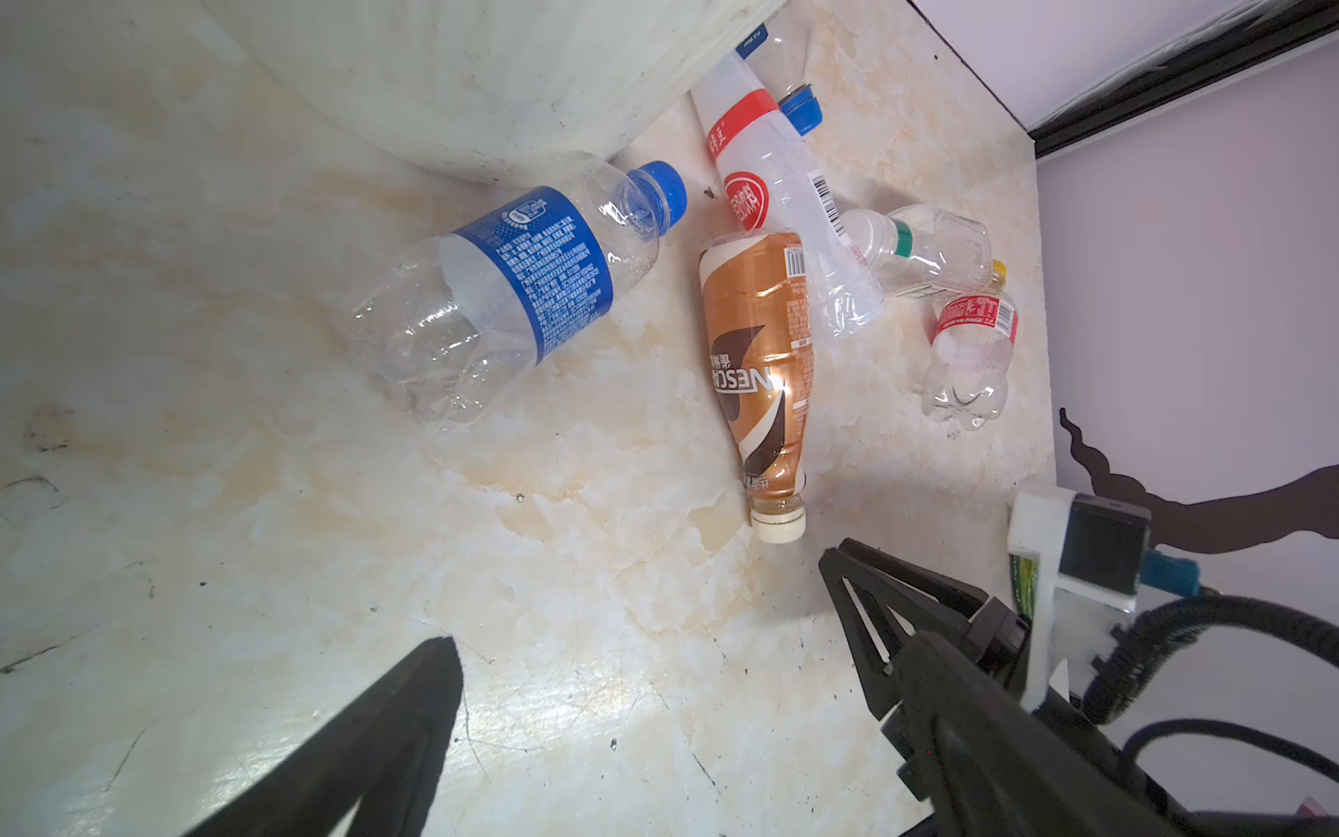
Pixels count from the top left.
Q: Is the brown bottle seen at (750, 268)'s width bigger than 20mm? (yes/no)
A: yes
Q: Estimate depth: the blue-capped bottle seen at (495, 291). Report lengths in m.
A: 0.160m
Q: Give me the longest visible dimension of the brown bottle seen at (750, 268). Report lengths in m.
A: 0.166m
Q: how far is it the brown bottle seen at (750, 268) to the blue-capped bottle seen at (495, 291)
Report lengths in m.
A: 0.131m
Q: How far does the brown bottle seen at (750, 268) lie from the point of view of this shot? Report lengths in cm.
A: 24.0cm
